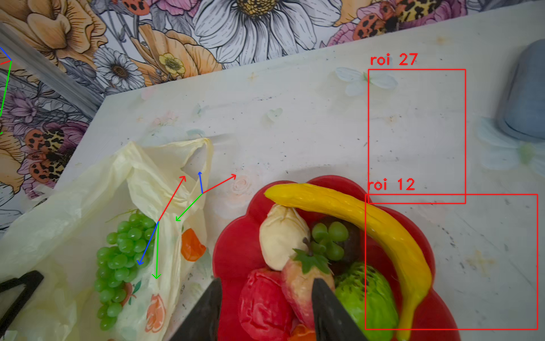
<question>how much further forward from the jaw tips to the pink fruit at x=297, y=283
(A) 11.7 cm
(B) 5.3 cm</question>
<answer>B</answer>
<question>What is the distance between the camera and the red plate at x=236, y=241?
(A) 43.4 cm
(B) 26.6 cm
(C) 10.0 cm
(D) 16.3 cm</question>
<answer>B</answer>
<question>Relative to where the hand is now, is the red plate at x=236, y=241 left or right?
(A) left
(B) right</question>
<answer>A</answer>
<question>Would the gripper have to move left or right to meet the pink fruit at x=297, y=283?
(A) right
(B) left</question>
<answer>A</answer>
